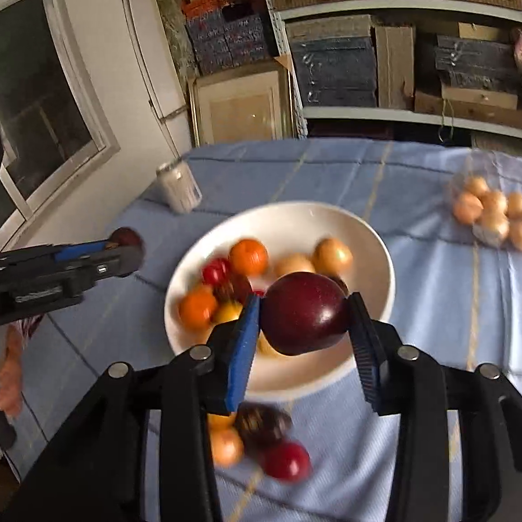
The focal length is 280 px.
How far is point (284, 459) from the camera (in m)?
0.158
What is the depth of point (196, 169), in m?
0.594
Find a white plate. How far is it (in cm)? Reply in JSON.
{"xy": [290, 226], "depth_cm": 37.4}
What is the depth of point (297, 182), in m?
0.476
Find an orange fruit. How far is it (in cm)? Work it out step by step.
Location: (248, 255)
Endpoints: (229, 259), (268, 255)
Span in the image = √((268 - 229)² + (259 - 255)²) = 39 px
Actual span ≈ 4.6 cm
Distance = focal length · actual span / span in the image = 280 · 4.6 / 39 = 33.0 cm
